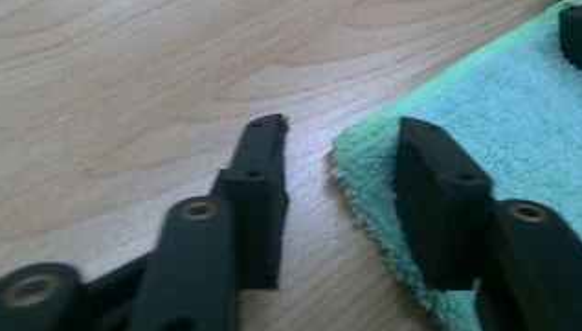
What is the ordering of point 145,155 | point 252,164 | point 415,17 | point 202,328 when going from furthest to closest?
1. point 415,17
2. point 145,155
3. point 252,164
4. point 202,328

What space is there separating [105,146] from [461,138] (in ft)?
0.315

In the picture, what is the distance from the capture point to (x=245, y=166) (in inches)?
3.20

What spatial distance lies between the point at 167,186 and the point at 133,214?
0.035ft

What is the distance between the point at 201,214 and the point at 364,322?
0.052 metres

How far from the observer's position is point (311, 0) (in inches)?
5.40

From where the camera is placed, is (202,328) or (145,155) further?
(145,155)

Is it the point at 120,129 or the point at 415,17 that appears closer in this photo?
the point at 120,129

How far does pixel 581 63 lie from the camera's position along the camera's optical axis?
0.118m

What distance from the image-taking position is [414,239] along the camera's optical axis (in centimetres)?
8.7

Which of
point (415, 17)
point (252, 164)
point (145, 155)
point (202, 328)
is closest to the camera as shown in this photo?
point (202, 328)

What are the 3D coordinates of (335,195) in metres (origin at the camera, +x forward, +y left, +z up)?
(0.107, -0.012, -0.008)

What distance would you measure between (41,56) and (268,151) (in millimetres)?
79

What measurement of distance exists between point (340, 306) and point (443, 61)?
3.48 inches

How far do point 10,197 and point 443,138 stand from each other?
10.5 centimetres

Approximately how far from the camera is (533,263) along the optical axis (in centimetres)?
5.8

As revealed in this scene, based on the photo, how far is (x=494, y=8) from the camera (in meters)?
0.147

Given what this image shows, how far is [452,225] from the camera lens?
7.2 centimetres

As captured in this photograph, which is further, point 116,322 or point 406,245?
point 406,245

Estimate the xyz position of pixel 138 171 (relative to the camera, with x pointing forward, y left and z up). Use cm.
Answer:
(10.7, 4.0, -0.2)

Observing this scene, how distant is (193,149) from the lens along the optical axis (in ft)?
0.365

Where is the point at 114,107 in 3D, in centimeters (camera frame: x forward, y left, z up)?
(11.4, 4.9, 1.6)

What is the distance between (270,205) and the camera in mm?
80
